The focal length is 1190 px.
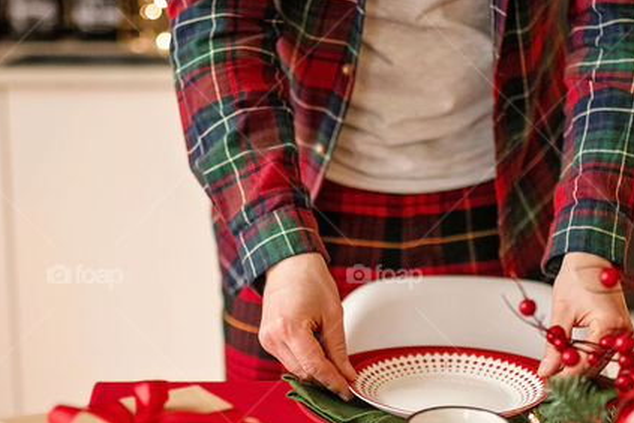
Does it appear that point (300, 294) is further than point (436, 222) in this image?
No

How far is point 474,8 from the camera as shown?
1.39 meters

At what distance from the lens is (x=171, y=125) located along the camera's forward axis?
2.43 m

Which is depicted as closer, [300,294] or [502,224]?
[300,294]

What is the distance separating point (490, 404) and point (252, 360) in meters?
0.45

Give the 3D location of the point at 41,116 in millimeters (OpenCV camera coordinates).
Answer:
(-554, -189, 2441)

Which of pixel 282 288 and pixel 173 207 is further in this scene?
pixel 173 207

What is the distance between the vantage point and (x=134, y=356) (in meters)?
2.53

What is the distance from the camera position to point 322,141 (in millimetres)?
1390

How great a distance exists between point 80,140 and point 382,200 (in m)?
1.18

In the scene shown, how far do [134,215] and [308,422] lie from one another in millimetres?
1497

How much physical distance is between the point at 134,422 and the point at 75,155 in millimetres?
1787

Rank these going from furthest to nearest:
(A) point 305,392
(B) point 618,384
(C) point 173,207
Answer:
1. (C) point 173,207
2. (A) point 305,392
3. (B) point 618,384

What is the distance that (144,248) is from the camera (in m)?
2.48

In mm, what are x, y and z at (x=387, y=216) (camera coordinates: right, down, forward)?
(84, 7, 1419)

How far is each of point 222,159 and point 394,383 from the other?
1.01ft

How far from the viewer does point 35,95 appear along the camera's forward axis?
7.97 ft

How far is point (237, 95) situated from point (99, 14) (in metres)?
1.59

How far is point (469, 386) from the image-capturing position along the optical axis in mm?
1053

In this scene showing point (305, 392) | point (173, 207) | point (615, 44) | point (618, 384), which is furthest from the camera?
point (173, 207)

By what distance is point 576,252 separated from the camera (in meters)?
1.12

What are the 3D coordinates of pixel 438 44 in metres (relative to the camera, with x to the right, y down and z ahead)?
(0.14, -0.19, 1.39)

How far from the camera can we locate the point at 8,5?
2826mm
